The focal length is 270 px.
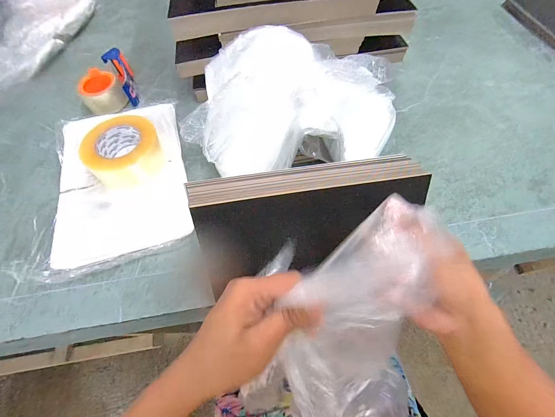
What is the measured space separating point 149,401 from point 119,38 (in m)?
0.954

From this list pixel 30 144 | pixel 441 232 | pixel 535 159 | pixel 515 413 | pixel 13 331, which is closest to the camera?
pixel 441 232

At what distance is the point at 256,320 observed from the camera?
185mm

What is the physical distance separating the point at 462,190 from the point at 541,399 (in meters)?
0.346

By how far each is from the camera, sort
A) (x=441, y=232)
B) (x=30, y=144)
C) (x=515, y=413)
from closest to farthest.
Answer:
(x=441, y=232), (x=515, y=413), (x=30, y=144)

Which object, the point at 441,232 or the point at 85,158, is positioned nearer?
the point at 441,232

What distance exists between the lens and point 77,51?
747 millimetres

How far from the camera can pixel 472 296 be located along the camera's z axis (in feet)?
0.607

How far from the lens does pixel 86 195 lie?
1.537 feet

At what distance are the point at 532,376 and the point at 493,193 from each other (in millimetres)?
361

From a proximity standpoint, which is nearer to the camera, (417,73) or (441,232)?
(441,232)

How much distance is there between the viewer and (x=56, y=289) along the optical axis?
41.5 centimetres

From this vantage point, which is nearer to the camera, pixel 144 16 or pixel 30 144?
pixel 30 144

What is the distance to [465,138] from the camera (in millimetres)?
526

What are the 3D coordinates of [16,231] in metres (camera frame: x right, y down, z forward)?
(-0.457, 0.041, 0.468)

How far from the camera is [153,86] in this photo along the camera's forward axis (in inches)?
25.78

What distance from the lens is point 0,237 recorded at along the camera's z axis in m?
0.469

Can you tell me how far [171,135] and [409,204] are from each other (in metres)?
0.492

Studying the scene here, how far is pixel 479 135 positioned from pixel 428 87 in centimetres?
16.3

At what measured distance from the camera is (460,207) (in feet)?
1.507

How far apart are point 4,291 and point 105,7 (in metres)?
0.919

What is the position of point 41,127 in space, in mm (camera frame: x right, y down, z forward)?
(-530, -182, 599)

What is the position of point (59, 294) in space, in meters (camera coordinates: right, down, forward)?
(-0.339, 0.134, 0.414)
